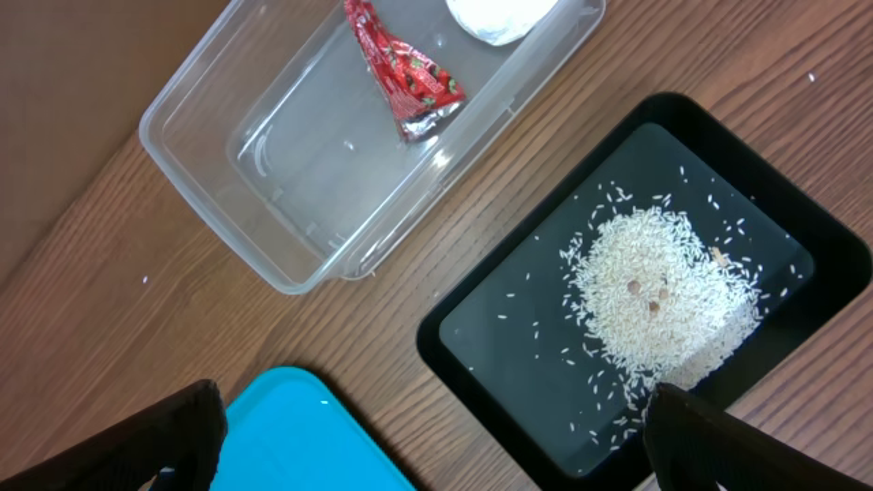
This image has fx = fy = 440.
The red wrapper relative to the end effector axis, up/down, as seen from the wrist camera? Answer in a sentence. Nudge it 3 centimetres up.
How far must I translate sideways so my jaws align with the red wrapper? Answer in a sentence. My estimate is 1 centimetre to the left.
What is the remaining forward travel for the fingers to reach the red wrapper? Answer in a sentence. That'd be 31 centimetres.
